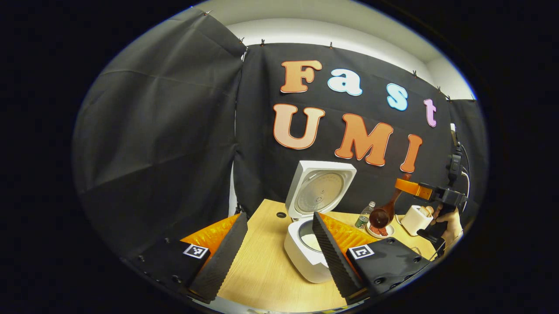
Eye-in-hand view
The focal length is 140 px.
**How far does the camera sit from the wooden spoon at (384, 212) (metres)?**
roughly 0.307 m

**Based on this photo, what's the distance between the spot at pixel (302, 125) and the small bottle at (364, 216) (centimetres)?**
roughly 68.2 cm

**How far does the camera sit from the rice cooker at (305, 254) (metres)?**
roughly 0.290 m

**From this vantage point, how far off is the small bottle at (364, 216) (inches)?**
roughly 20.7 in

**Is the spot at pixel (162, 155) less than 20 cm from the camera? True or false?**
false

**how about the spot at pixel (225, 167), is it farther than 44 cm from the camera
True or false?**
true

